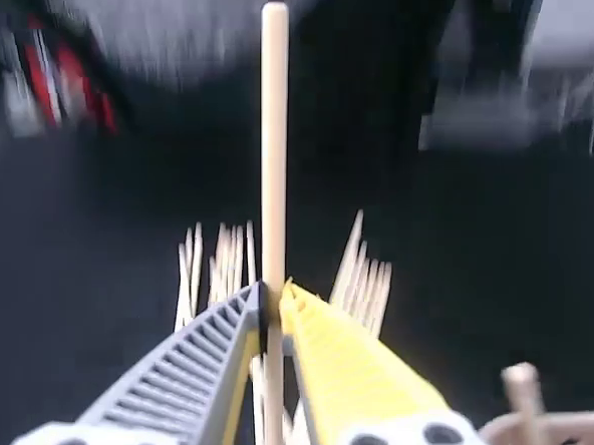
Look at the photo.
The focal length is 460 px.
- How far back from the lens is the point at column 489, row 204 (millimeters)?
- 415 mm.
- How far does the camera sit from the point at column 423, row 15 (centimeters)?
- 49.1 cm.
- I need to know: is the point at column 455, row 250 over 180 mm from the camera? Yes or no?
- Yes.
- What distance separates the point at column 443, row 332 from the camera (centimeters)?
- 33.9 cm.
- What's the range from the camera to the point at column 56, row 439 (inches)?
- 2.8 in.
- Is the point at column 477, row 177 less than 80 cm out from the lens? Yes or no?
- Yes.
